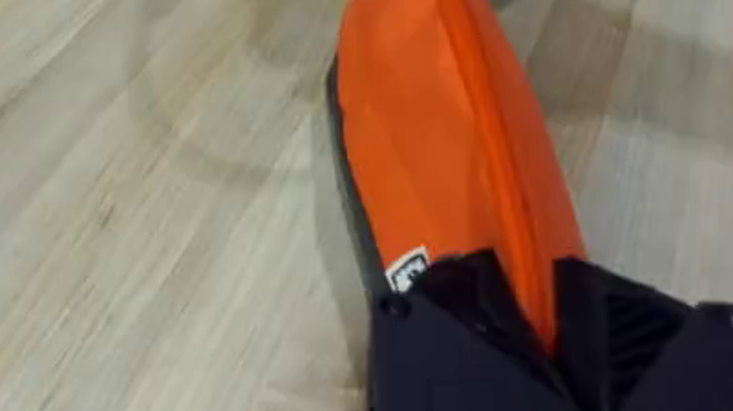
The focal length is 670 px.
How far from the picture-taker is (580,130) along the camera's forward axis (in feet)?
1.088

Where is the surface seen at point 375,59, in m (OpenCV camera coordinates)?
(0.003, -0.051, 0.232)

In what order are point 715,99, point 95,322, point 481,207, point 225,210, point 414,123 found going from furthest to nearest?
point 715,99, point 225,210, point 95,322, point 414,123, point 481,207

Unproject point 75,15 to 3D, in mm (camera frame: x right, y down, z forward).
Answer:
(-160, -104, 366)

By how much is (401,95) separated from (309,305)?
10.1 cm

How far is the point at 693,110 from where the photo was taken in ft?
1.120

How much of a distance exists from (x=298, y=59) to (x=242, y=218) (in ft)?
0.332

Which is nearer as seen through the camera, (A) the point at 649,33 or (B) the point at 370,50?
(B) the point at 370,50

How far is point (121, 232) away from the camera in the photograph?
0.957ft

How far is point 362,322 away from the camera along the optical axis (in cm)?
27.2

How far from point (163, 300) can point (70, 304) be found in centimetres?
3.8

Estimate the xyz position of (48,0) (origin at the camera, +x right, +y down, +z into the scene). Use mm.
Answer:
(-178, -114, 371)

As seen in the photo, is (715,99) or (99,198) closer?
(99,198)

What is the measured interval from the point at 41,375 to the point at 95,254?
5.4 cm

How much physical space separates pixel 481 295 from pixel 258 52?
0.232 metres

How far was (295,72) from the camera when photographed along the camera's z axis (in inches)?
13.67

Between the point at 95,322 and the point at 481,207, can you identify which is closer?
the point at 481,207

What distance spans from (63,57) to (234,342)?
0.619 feet

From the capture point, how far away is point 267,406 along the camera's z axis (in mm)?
252

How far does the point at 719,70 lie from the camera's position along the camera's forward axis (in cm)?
35.7

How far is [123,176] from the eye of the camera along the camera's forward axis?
1.012 feet

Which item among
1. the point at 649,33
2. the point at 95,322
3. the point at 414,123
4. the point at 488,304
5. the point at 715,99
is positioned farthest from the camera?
the point at 649,33

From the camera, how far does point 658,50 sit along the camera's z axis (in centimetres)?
36.5
